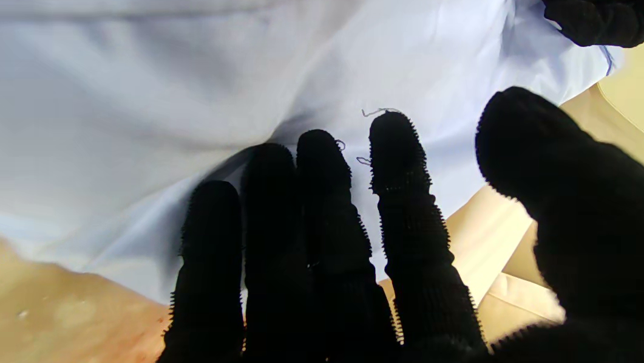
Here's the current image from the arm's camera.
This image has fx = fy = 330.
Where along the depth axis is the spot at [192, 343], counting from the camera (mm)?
That's 83 mm.
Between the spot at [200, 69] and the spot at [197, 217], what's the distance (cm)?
Just about 4.4 cm.
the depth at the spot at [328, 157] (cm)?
I'd say 11.1 cm.
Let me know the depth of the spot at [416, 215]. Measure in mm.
99 mm from the camera.
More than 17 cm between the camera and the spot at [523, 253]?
Yes
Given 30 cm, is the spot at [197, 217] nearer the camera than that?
Yes
